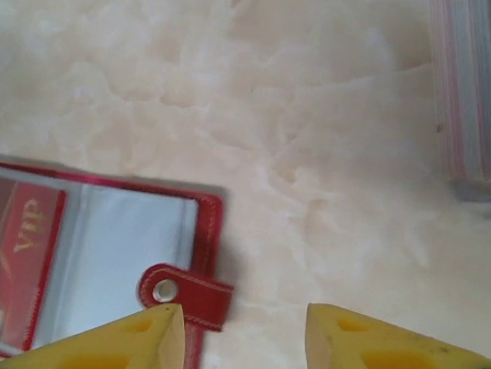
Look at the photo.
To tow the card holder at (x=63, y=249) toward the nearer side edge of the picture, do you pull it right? no
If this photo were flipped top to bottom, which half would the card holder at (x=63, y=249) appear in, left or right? left
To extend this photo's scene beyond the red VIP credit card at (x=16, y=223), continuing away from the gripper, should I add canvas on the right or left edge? left
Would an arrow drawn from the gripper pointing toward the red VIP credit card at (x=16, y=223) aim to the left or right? left
